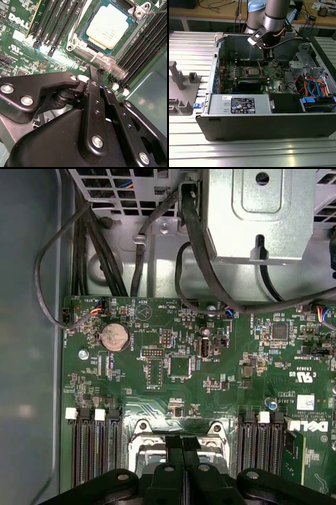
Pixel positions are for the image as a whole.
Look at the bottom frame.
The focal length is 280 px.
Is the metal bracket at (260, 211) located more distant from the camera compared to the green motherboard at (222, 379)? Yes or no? no
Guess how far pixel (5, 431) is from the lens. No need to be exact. 14 centimetres
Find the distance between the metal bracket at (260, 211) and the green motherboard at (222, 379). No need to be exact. 12 centimetres
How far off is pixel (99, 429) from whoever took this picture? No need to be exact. 20 centimetres
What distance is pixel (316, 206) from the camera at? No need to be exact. 19 centimetres
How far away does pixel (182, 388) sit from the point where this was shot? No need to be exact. 21 centimetres
